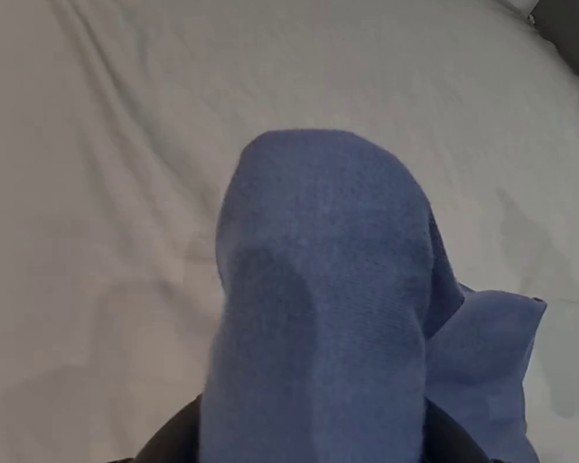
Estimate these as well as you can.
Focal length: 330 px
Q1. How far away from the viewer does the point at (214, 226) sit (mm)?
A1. 184 mm.

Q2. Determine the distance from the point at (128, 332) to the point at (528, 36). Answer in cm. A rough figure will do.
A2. 123 cm.

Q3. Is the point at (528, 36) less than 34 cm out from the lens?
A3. No.

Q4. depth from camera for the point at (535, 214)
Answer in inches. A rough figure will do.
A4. 11 in.

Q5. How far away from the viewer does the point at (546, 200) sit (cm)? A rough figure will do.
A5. 30 cm.

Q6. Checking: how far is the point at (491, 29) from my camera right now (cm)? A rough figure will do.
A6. 59 cm.

